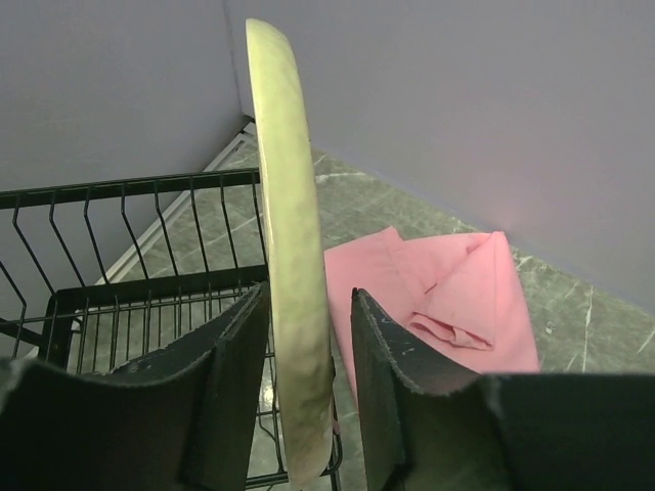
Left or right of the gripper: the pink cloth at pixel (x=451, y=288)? The answer is right.
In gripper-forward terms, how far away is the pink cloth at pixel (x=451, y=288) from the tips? It's 19.7 cm.
